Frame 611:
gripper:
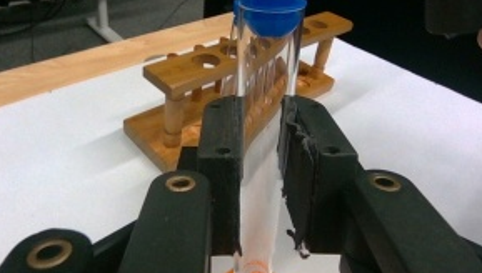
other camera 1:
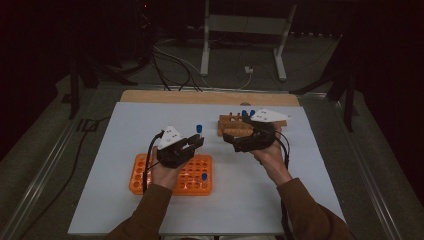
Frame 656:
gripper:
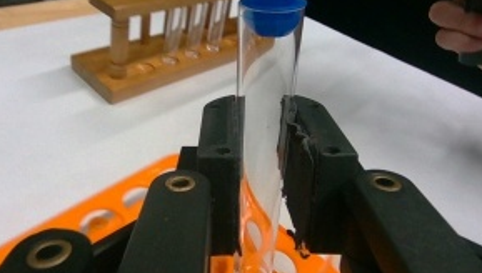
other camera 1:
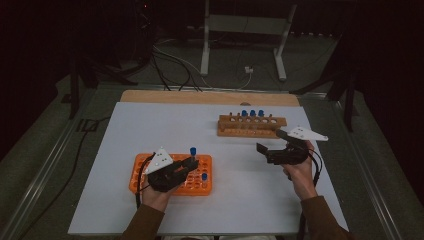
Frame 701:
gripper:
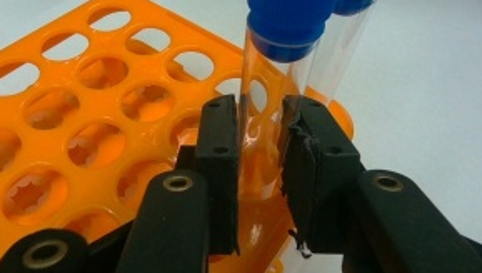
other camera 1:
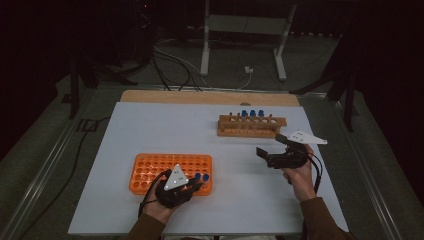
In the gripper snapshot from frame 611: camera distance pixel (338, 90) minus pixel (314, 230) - 36 cm
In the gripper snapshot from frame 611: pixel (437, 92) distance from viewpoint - 47 cm
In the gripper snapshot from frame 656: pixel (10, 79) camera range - 30 cm
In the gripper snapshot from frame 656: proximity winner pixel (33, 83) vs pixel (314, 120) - Pixel (314, 120)
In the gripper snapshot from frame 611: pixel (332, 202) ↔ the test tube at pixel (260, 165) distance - 2 cm
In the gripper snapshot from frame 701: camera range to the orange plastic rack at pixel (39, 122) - 12 cm
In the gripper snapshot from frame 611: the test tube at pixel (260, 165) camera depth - 9 cm
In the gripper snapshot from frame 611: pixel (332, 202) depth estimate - 8 cm
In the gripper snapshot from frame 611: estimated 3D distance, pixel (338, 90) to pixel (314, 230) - 38 cm
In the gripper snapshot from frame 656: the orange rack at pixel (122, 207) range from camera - 17 cm
